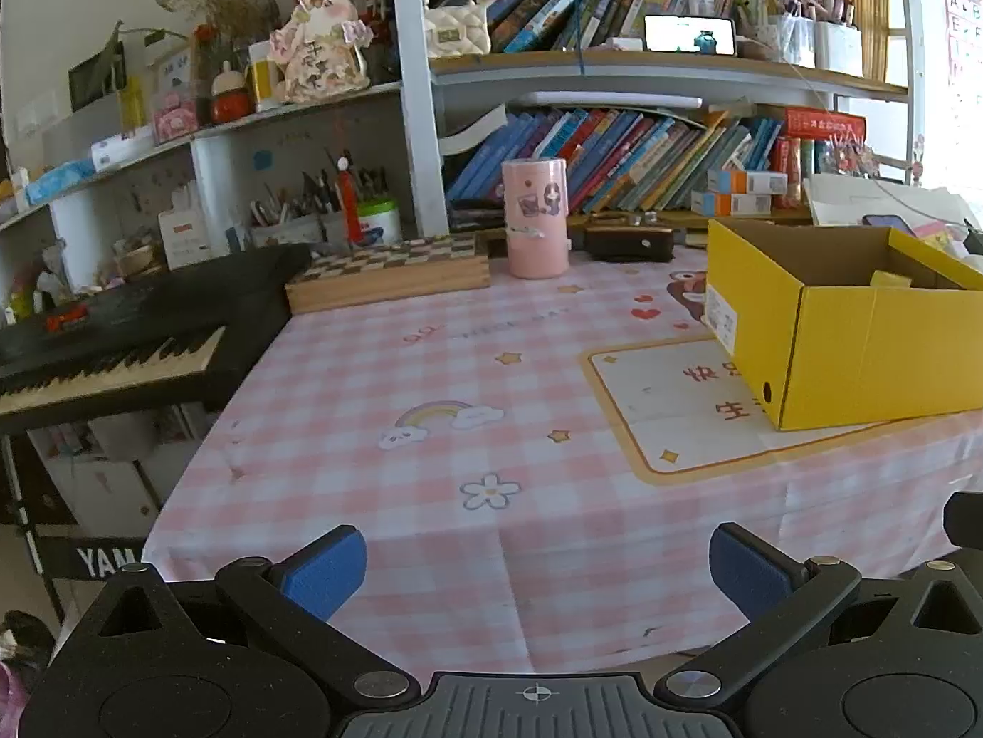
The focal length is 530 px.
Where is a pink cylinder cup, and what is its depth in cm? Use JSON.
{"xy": [536, 217], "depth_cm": 67.3}
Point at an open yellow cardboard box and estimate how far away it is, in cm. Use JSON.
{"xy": [865, 344], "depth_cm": 33.5}
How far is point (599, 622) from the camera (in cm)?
38.0
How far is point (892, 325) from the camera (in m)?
0.33
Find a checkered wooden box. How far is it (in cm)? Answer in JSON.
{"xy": [389, 273], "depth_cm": 67.1}
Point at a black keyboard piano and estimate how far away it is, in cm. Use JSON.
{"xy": [104, 351], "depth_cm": 61.3}
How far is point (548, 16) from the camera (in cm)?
68.9
